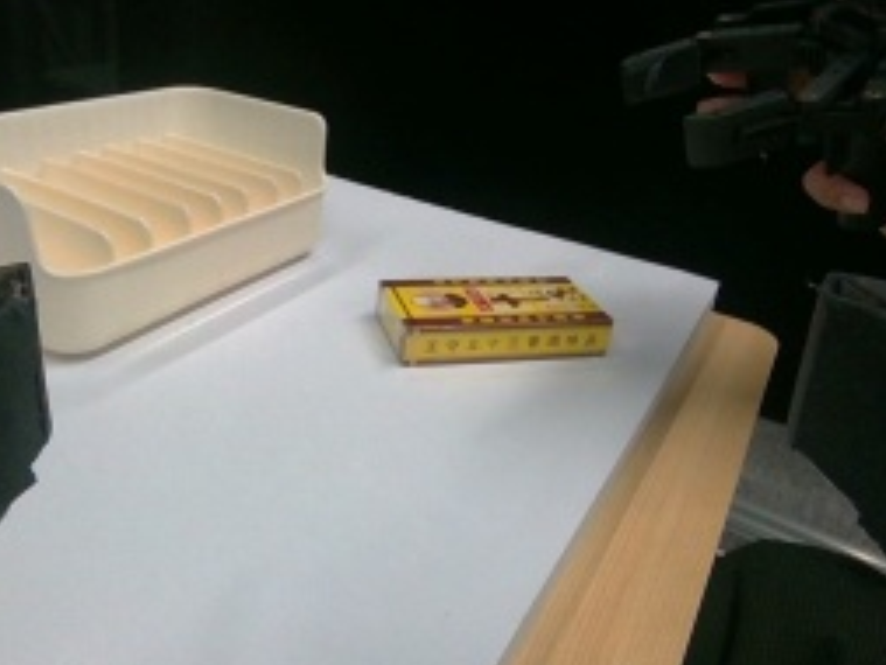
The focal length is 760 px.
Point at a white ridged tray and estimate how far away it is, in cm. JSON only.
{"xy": [148, 190], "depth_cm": 45.3}
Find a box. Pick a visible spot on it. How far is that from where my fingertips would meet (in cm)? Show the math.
Where the fingertips would meet: at (411, 320), depth ≈ 11.4 cm
Box: at (457, 320), depth ≈ 40.6 cm
Forward = object depth - fingertip depth = 40.6 - 11.4 = 29.2 cm
Right of the fingertips ≈ 4.9 cm
Down from the fingertips ≈ 1.9 cm
Straight-line distance = √(forward² + right² + down²) = √(29.2² + 4.9² + 1.9²) = 29.7 cm
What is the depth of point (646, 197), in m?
1.246
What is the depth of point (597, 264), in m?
0.560
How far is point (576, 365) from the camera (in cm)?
42.2
